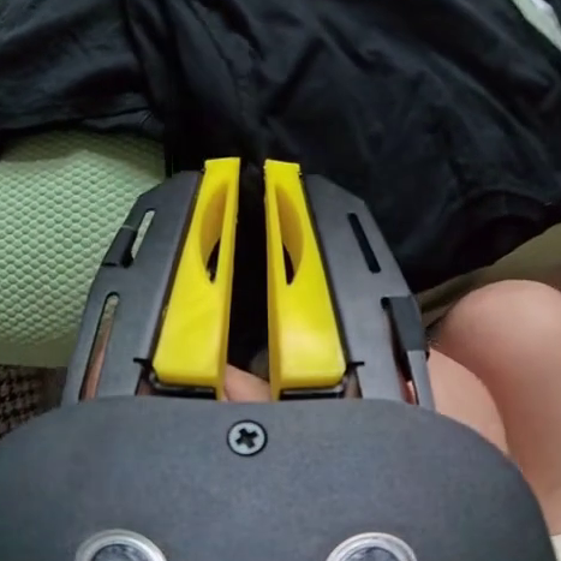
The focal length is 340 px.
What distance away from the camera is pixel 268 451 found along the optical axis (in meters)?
0.056

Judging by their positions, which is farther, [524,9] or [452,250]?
[524,9]

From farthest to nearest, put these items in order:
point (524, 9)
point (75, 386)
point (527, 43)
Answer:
point (524, 9)
point (527, 43)
point (75, 386)

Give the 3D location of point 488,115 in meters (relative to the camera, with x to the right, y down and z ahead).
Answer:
(0.214, -0.149, 0.275)

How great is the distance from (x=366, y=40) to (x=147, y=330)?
12.17 inches

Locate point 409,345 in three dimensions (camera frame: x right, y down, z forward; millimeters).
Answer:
(29, 16, 76)

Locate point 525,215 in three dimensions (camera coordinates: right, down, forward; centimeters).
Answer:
(25.0, -4.9, 29.0)

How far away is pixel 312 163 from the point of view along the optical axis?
0.234m

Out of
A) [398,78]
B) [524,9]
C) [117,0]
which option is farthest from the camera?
[524,9]

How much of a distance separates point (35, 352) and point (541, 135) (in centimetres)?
54.8

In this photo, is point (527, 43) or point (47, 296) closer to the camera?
point (47, 296)

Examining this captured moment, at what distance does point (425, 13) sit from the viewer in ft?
0.857

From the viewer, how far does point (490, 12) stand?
0.288m

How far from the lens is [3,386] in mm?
395

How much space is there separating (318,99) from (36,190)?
0.226 metres

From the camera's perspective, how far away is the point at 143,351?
70 millimetres

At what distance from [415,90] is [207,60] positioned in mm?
189

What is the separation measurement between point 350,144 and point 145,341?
0.730ft

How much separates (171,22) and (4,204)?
0.189m

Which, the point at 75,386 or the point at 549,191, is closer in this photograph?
the point at 75,386

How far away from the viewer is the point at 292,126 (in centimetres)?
22.6

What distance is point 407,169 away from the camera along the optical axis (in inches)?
10.02

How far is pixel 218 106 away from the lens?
0.199 meters
